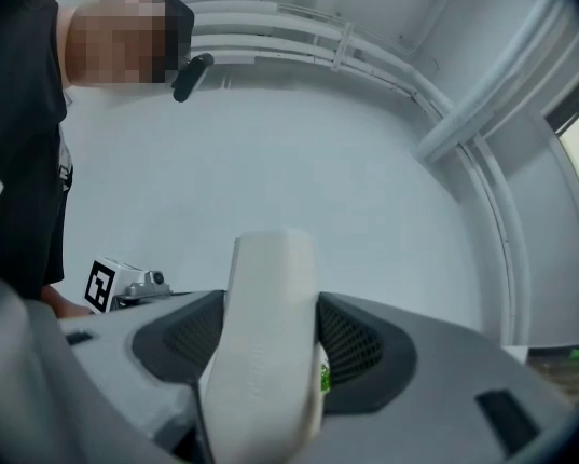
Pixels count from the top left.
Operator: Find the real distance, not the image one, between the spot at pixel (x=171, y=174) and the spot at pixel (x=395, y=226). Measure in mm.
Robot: It's about 1306 millimetres.
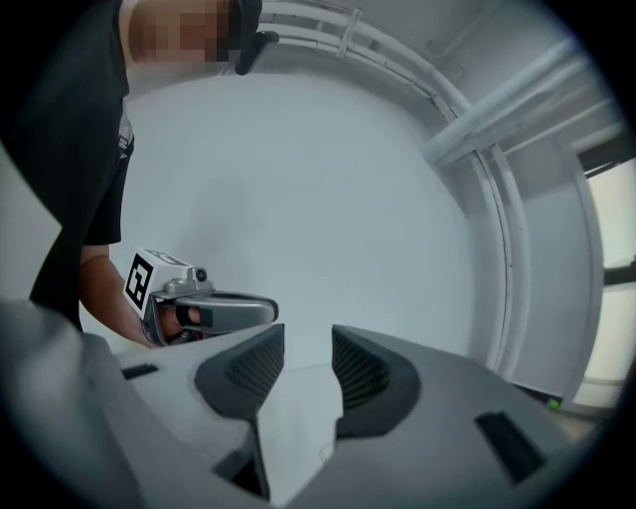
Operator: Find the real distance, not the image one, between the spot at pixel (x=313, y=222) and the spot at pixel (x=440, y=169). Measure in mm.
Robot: It's about 1301 millimetres.
